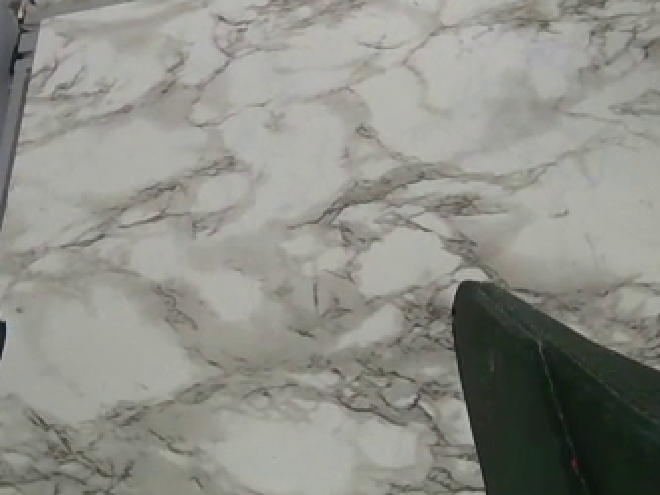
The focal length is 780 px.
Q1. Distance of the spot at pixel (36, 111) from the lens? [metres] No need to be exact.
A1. about 0.55 metres

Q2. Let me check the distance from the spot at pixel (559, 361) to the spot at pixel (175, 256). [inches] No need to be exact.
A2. about 15 inches

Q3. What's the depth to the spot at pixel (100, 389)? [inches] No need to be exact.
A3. about 18 inches

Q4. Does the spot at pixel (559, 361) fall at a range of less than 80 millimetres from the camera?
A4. no

